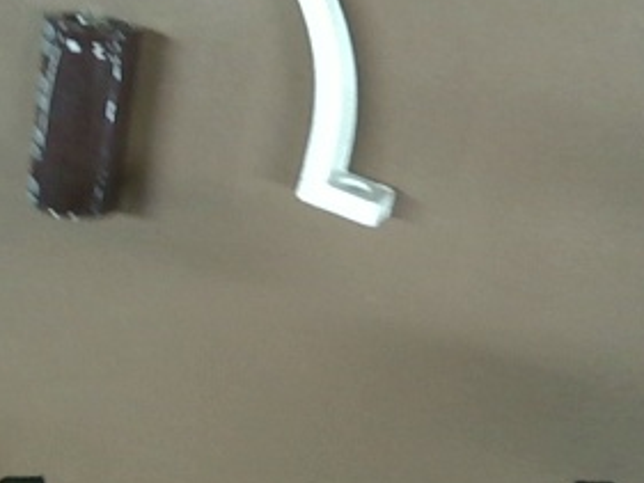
Q: How wide is the dark brown electrolytic capacitor, for grasping purposes, in centimetres?
A: About 2.7 centimetres.
Q: Guess the length of the dark brown electrolytic capacitor. (Unit: centimetres)
A: About 6.2 centimetres.
